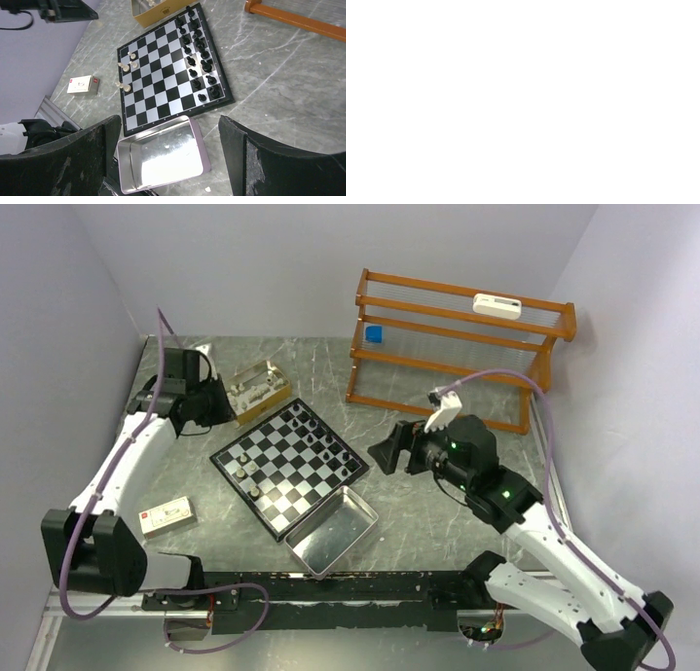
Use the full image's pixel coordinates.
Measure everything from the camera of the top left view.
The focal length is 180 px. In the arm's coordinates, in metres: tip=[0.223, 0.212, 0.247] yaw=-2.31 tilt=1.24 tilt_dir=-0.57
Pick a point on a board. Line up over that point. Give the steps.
Board: pixel (171, 65)
Going straight down, the gripper lands at: (226, 141)
Error right in the image ~ -0.115 m
Error up in the image ~ 0.184 m
Image right, in the arm's axes = (cos(yaw), sin(yaw)) = (cos(-2.31), sin(-2.31)) = (-0.674, -0.739)
Image up, in the arm's axes = (-sin(yaw), cos(yaw)) = (0.739, -0.674)
Move = error right * image right + error up * image up = -0.115 * (-0.674, -0.739) + 0.184 * (0.739, -0.674) = (0.213, -0.039) m
New position = tip + move = (0.223, 0.212) + (0.213, -0.039) = (0.436, 0.173) m
Distance to move = sqrt(0.213**2 + (-0.039)**2) = 0.217 m
Lined up before moving (within 0.02 m)? 0.217 >= 0.02, so no
